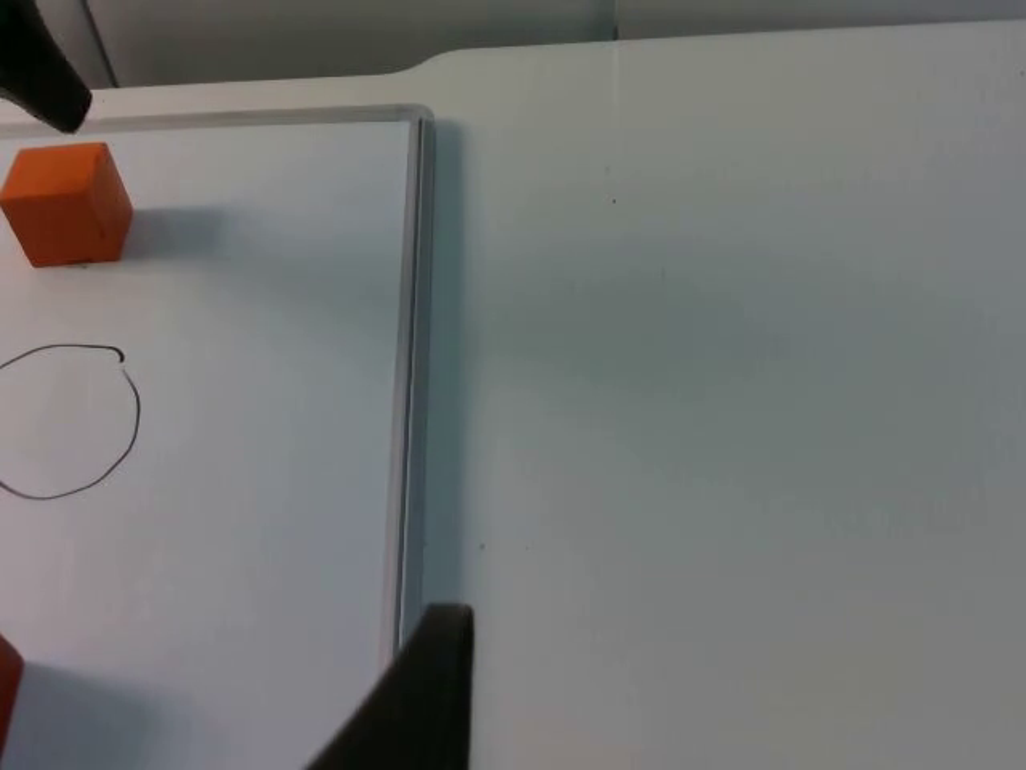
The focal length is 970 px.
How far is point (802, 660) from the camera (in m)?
0.40
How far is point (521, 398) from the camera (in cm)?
50.2
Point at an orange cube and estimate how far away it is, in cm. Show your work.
Position in the image: (66, 204)
Edges: (61, 147), (71, 263)
Apparent size = sqrt((71 - 61)^2 + (263 - 147)^2) = 116 px
True size ≈ 6.6 cm
Distance = focal length * true size / apparent size = 970 * 6.6 / 116 = 55.2 cm
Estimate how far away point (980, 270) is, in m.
0.55
